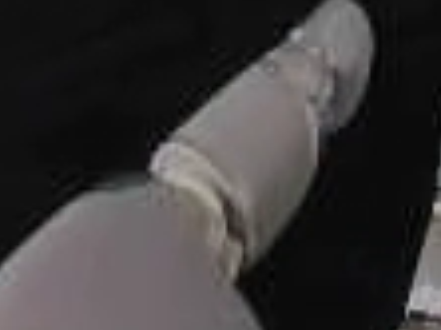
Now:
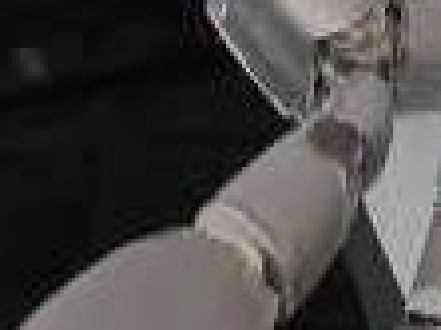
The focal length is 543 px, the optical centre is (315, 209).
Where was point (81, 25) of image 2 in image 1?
out of view
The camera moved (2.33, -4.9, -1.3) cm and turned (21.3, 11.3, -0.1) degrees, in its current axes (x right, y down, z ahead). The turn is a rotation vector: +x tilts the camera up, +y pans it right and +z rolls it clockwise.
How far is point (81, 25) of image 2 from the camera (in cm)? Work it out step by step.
Match in image 1: out of view, so can't triangulate
Estimated depth ~ 137.0 cm
